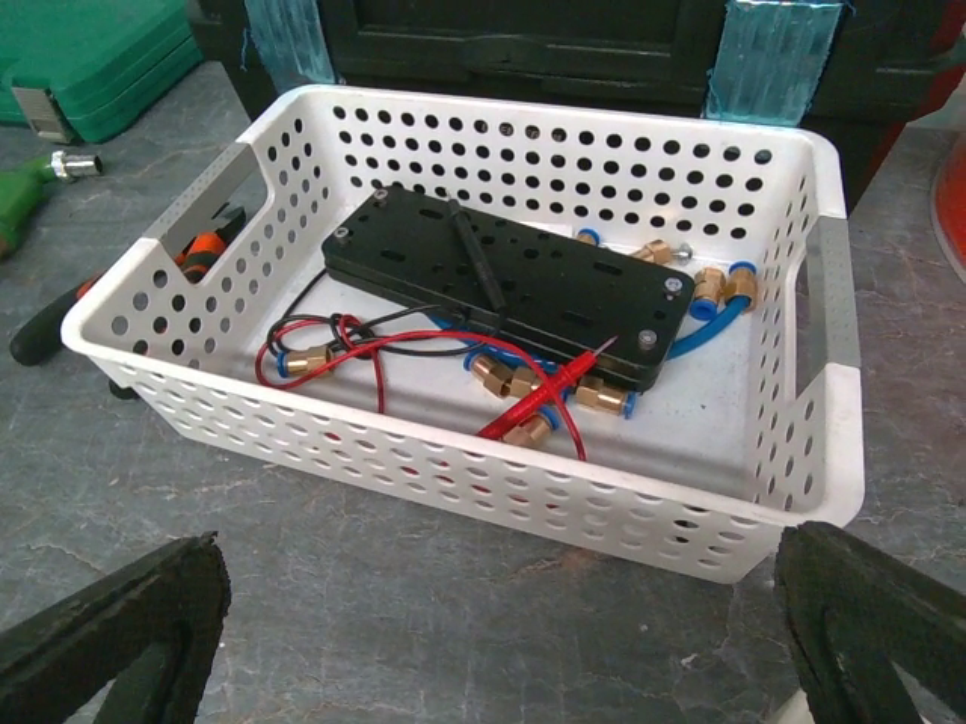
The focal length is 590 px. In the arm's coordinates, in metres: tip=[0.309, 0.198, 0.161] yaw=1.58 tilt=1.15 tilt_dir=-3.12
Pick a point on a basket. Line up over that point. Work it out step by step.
Basket: at (453, 438)
Where the gripper would land: (507, 711)
Gap right in the image: about -0.014 m
Gap up in the image: about 0.066 m
Image right, in the arm's axes = (cos(yaw), sin(yaw)) = (cos(1.58), sin(1.58)) = (-0.009, 1.000)
Image up, in the arm's axes = (-sin(yaw), cos(yaw)) = (-1.000, -0.009)
Move = gap right * image right + gap up * image up = -0.014 * (-0.009, 1.000) + 0.066 * (-1.000, -0.009) = (-0.066, -0.015) m
Goal = tip + move = (0.309, 0.198) + (-0.066, -0.015) = (0.243, 0.183) m
Distance to move = sqrt((-0.066)^2 + (-0.015)^2) = 0.068 m
Lined up already (within 0.02 m)? 0.068 >= 0.02, so no
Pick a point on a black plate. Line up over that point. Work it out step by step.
Black plate: at (506, 279)
Where the gripper would land: (507, 711)
Gap right in the image: about 0.005 m
Gap up in the image: about 0.189 m
Image right, in the arm's axes = (cos(yaw), sin(yaw)) = (cos(1.58), sin(1.58)) = (-0.009, 1.000)
Image up, in the arm's axes = (-sin(yaw), cos(yaw)) = (-1.000, -0.009)
Move = gap right * image right + gap up * image up = 0.005 * (-0.009, 1.000) + 0.189 * (-1.000, -0.009) = (-0.189, 0.003) m
Goal = tip + move = (0.309, 0.198) + (-0.189, 0.003) = (0.120, 0.201) m
Distance to move = sqrt((-0.189)^2 + 0.003^2) = 0.189 m
Lined up already (within 0.02 m)? 0.189 >= 0.02, so no
